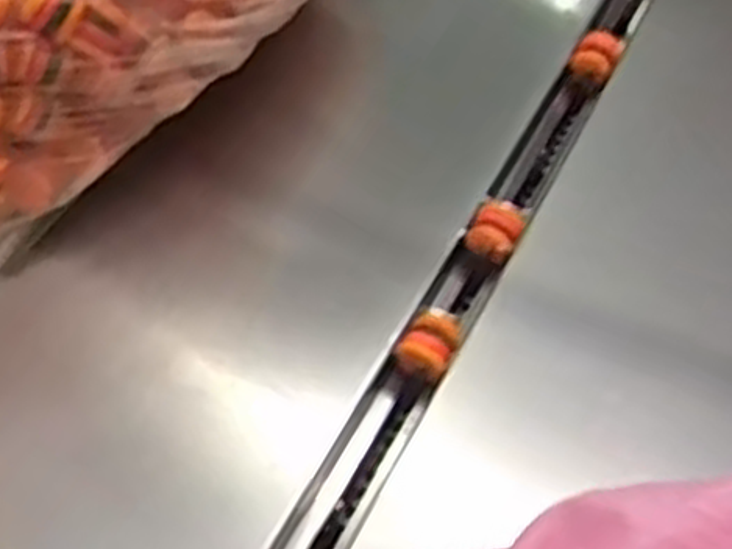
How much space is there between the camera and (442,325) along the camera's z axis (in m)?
0.671

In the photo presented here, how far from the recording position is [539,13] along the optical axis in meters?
1.656

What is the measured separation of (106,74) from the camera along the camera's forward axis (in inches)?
25.86

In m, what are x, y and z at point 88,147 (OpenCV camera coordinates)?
(-0.162, -0.074, 0.687)

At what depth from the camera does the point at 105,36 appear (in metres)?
0.638

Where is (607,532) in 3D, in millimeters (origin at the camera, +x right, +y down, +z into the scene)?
(69, 73, 339)

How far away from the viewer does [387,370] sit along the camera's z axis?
0.681 metres

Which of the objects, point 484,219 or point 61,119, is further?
point 484,219

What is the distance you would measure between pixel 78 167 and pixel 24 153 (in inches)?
1.50

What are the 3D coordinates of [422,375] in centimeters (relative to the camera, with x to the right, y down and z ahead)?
(3.2, 5.7, 67.8)

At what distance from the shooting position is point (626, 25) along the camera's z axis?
41.40 inches

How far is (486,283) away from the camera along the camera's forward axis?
0.749 m

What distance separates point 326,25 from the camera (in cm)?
99.7

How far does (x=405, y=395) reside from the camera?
69.3 cm

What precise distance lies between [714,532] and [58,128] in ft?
1.484

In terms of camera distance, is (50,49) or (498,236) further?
(498,236)

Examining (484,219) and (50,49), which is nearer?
(50,49)

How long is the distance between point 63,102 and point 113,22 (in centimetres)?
5.4

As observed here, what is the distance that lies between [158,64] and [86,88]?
0.047 m

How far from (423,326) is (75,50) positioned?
245 millimetres

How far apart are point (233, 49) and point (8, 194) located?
17.1 centimetres
